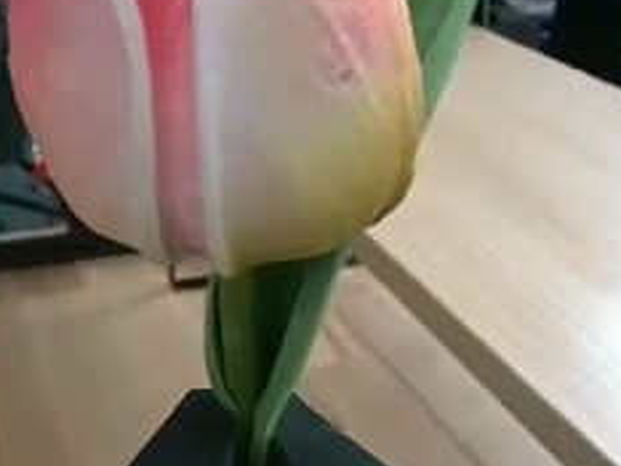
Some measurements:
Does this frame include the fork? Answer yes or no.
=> No
Point to a pink tulip.
=> (201, 27)
